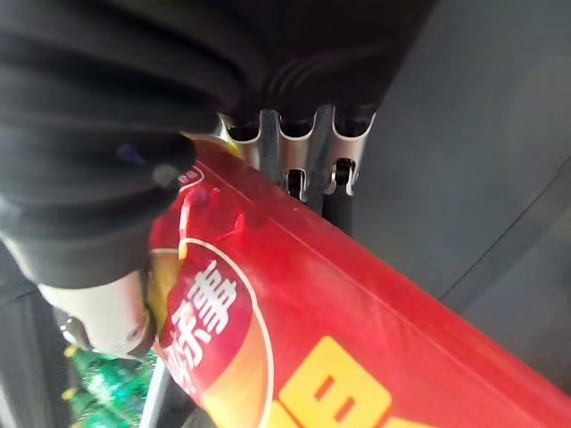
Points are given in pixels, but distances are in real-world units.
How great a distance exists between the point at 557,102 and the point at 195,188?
0.357 meters

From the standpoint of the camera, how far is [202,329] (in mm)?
80

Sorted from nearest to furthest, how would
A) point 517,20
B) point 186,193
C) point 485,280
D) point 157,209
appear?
point 157,209
point 186,193
point 517,20
point 485,280

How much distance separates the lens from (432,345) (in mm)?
66

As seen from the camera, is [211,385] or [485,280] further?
[485,280]

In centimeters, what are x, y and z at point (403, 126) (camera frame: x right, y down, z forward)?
(14.7, -11.3, 31.5)

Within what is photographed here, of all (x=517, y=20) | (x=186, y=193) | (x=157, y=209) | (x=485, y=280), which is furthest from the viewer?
(x=485, y=280)

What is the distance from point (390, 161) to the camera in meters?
0.332

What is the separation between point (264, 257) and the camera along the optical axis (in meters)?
0.081

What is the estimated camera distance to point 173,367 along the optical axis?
8.6 centimetres

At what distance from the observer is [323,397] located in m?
0.065

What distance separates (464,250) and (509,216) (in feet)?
0.188

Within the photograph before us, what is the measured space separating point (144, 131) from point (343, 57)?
0.051 m

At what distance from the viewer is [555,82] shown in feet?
0.847

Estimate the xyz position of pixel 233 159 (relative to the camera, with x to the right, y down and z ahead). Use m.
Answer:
(-0.015, -0.027, 0.109)

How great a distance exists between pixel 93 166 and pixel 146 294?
0.051 m

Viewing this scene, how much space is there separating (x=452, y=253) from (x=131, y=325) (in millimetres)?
368

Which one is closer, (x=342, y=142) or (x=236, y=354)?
(x=236, y=354)

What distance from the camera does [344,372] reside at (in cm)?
6.6

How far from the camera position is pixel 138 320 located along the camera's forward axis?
8.0 cm

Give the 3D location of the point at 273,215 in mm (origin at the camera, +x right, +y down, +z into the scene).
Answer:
(0, -4, 88)

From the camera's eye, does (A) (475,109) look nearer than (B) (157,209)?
No

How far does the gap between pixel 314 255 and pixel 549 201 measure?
1.149 feet
